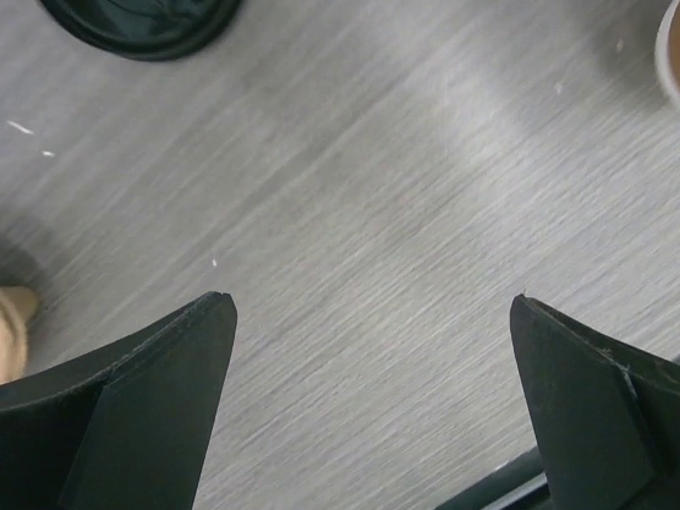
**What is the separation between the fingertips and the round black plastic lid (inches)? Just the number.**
7

